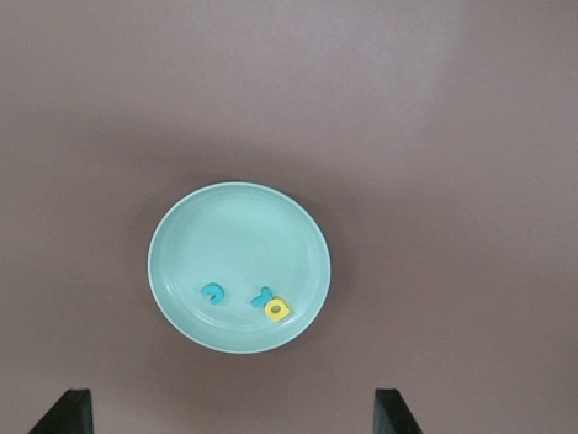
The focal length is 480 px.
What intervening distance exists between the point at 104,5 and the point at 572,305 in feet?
1.97

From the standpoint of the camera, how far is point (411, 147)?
50.5cm

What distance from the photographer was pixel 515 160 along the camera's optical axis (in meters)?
0.51

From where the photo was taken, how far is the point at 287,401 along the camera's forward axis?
58.8cm

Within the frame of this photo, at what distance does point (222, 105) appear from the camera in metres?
0.49

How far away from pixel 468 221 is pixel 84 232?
42.6 cm

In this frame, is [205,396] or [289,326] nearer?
[289,326]

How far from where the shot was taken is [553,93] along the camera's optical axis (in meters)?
0.49

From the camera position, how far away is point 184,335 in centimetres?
56.3

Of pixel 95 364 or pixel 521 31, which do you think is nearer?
pixel 521 31

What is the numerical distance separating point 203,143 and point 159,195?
7.6 centimetres

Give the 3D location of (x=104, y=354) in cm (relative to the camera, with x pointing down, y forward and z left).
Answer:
(16.8, 57.1, 22.6)

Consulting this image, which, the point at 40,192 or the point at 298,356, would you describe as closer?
the point at 40,192

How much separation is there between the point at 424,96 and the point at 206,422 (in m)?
0.46

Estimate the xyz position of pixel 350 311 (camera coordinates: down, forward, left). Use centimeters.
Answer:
(10.9, 55.6, -7.1)

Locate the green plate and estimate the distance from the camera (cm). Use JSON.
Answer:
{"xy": [237, 226], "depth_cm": 52.5}

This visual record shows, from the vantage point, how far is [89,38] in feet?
1.55

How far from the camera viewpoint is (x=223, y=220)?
0.52 m
